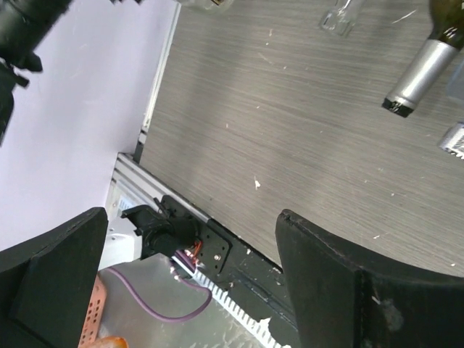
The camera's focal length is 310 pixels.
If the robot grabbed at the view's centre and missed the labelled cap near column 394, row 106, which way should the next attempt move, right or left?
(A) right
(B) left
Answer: (A) right
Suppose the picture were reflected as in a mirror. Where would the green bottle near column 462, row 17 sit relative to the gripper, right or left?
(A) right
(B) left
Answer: (B) left
